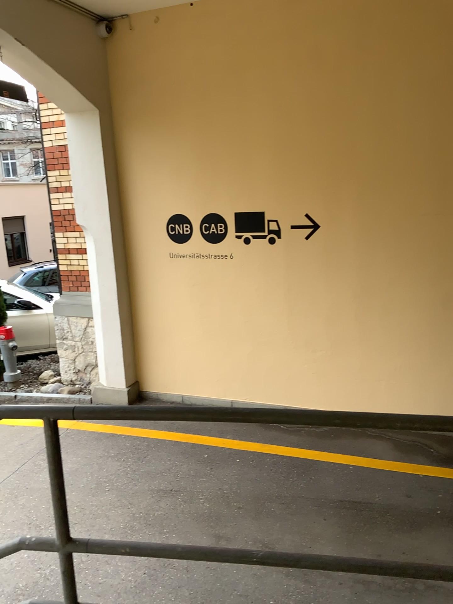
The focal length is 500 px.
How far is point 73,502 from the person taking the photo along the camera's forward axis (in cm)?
403

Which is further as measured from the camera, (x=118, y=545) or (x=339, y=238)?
(x=339, y=238)

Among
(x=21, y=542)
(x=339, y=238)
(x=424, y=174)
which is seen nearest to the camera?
(x=21, y=542)

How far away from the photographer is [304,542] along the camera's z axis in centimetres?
356

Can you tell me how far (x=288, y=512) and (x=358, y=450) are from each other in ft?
3.68

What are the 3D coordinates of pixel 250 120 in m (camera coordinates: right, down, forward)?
(0.24, -1.74, 4.98)

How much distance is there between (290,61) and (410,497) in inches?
156

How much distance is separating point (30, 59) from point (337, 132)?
2813 mm

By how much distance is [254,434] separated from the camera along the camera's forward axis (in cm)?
485

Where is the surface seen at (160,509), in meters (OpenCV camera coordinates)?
(-0.51, 1.68, 3.93)

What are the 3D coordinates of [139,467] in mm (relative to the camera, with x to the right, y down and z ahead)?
(-791, 1574, 4590)

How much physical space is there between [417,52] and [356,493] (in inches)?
147

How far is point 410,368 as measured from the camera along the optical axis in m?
4.91

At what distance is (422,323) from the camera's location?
15.7 feet

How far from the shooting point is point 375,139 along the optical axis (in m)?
4.58

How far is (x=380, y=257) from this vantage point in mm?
4797

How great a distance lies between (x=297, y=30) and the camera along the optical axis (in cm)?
462

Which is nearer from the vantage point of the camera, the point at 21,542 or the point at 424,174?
the point at 21,542

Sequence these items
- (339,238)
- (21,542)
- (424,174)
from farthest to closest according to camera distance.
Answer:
1. (339,238)
2. (424,174)
3. (21,542)

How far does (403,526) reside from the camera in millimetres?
3641

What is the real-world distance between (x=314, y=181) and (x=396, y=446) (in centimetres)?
262

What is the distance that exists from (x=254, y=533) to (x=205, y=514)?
44 cm

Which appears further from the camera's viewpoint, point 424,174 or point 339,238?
point 339,238
